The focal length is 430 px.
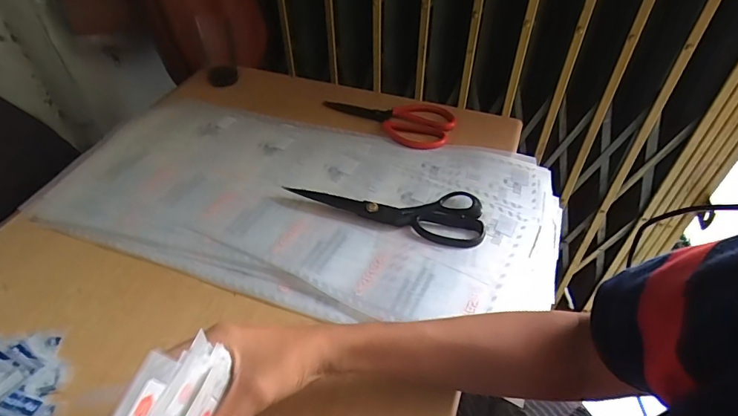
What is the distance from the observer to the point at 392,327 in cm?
35.7

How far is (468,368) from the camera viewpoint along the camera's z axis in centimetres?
36.0

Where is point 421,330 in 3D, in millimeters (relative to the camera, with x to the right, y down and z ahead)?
(43, 102, 360)

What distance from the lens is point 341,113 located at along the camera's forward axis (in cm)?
69.6

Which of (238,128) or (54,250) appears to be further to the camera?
(238,128)

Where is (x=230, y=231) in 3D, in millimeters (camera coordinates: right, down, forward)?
(-164, 28, 513)

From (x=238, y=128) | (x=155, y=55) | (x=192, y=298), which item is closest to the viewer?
(x=192, y=298)

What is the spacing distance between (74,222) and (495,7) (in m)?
0.801

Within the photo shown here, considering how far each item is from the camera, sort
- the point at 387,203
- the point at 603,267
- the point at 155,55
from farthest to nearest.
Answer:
1. the point at 603,267
2. the point at 155,55
3. the point at 387,203

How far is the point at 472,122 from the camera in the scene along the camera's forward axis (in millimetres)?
680

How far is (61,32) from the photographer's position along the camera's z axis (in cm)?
73.5

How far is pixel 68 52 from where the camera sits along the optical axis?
75.8cm

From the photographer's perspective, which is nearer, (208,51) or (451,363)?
(451,363)

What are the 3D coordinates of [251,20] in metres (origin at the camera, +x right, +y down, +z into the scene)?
(-0.235, -0.374, 0.867)

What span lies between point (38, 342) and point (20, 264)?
0.118 meters

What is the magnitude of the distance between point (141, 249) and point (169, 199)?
7.6cm

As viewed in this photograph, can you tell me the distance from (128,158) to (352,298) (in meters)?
0.385

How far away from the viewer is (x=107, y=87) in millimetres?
824

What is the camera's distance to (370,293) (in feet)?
1.492

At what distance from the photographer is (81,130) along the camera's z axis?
0.887m

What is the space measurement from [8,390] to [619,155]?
1013 mm

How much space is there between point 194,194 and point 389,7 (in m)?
0.522

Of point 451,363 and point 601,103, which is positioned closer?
point 451,363
